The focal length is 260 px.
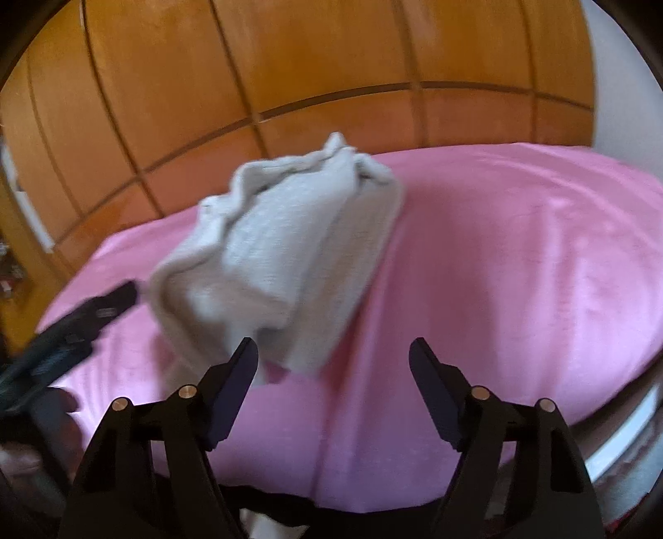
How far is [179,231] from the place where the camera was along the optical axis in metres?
0.578

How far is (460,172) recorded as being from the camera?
43.6 centimetres

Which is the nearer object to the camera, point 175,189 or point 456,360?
point 456,360

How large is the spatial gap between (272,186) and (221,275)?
0.703 feet

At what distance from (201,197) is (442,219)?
0.604m

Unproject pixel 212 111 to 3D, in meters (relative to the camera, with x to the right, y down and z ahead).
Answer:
(-0.265, -0.381, 0.443)

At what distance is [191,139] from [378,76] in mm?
449

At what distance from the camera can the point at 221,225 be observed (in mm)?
273

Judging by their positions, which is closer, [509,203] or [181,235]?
[509,203]

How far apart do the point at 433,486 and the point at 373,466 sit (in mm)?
48

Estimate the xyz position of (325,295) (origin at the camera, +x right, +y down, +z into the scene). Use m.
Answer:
(-0.004, 0.012, 0.217)

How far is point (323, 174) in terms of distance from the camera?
16.11 inches

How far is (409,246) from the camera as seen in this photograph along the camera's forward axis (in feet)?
0.813

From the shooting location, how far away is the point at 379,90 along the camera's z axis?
16.78 inches

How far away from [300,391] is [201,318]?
0.092 metres

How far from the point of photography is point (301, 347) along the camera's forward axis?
0.190 meters

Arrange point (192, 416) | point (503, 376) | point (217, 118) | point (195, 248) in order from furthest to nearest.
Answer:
1. point (217, 118)
2. point (195, 248)
3. point (503, 376)
4. point (192, 416)

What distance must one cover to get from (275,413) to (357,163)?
13.63 inches

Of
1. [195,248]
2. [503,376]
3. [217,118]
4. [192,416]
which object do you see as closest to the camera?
[192,416]

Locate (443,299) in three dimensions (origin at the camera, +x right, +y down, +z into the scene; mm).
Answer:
(98, 16, 206)

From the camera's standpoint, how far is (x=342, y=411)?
167 millimetres

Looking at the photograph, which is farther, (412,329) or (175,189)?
(175,189)

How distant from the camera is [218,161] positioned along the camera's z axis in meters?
0.541
